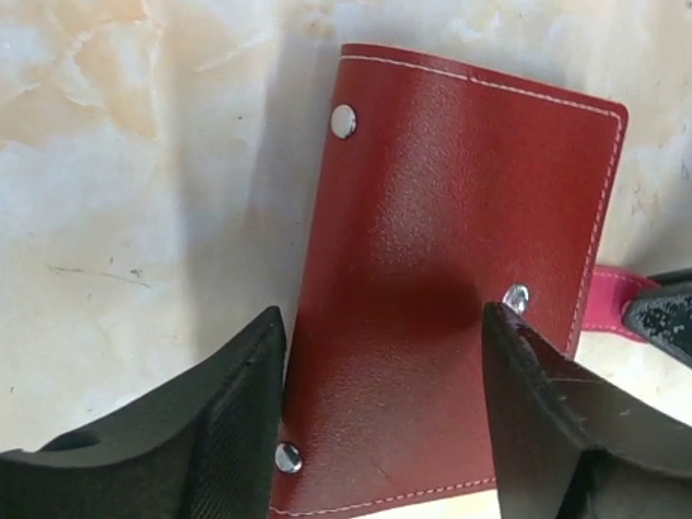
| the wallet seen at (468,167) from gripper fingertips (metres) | 0.039 |
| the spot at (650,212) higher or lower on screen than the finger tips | higher |
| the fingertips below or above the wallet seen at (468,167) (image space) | below |
